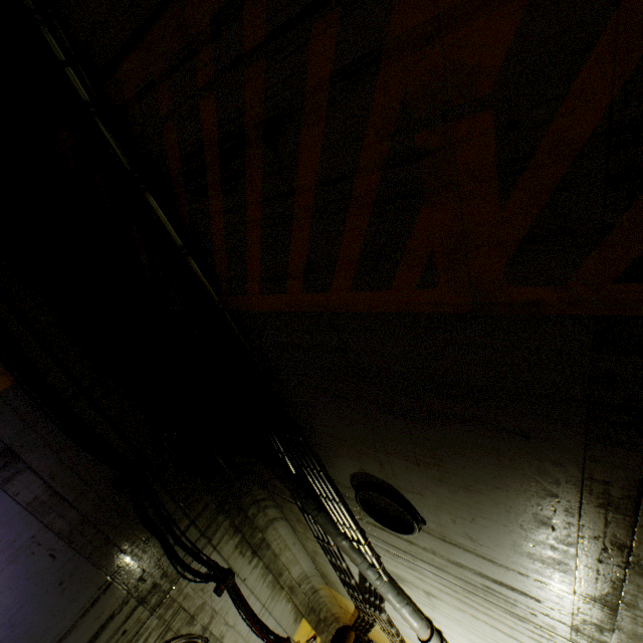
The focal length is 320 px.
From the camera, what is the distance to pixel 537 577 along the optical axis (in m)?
3.00

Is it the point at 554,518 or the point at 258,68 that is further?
the point at 554,518

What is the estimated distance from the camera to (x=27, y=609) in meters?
3.67

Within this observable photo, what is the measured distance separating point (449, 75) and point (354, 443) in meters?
3.15

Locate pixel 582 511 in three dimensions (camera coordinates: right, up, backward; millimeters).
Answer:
(1856, -1356, -2289)

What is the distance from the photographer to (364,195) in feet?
6.15

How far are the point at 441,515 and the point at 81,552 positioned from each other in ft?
14.5

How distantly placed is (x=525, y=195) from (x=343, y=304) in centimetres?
132

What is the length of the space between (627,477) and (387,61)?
8.83ft

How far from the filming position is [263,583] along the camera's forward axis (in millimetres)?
6574

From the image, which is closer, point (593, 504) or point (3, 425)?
point (593, 504)

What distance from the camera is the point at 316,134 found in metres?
1.83

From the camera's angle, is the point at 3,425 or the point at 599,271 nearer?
the point at 599,271

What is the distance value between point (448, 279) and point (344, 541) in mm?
4467

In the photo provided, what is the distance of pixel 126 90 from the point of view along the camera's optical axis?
7.99 ft

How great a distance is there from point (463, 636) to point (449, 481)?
12.6 feet

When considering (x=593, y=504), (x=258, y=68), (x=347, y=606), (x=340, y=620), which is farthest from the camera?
(x=340, y=620)

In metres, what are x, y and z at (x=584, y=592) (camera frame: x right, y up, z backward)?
(2.25, -2.32, -2.76)

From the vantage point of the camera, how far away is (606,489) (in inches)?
82.0

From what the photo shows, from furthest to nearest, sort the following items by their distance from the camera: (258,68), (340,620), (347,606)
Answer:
1. (340,620)
2. (347,606)
3. (258,68)

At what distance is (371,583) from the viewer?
4.86 m

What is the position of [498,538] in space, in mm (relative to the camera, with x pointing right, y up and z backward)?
(1648, -2012, -2988)

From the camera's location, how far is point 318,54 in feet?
5.26
